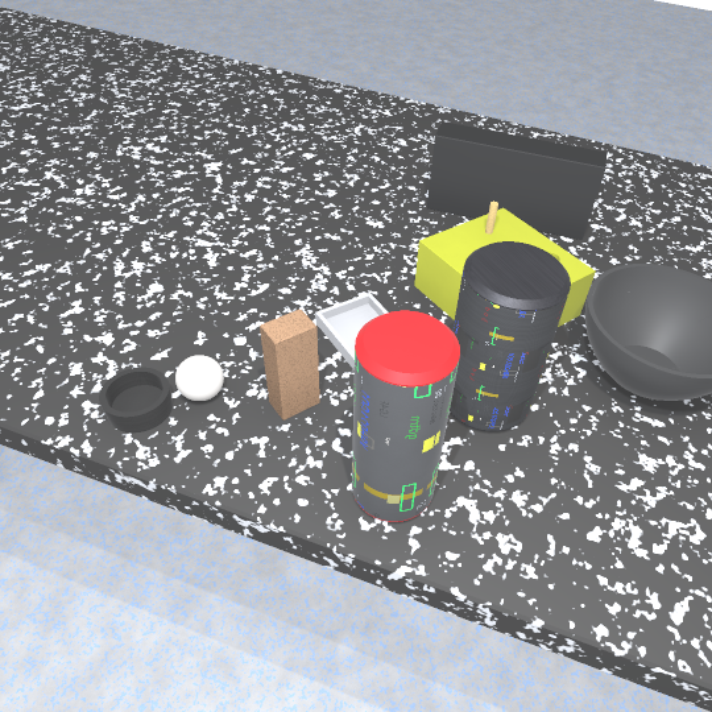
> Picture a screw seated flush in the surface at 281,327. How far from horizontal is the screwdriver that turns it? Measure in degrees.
90°
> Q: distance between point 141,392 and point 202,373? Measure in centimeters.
5.3 centimeters
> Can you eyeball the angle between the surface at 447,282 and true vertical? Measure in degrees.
0°
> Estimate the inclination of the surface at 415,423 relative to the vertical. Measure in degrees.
0°
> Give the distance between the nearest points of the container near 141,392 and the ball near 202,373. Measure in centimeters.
0.4 centimeters
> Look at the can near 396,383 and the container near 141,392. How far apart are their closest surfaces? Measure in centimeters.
13.7 centimeters
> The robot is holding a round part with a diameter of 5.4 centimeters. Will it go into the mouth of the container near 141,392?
no
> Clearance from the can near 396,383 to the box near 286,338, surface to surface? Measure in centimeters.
6.1 centimeters
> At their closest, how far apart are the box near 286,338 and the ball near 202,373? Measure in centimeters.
3.2 centimeters
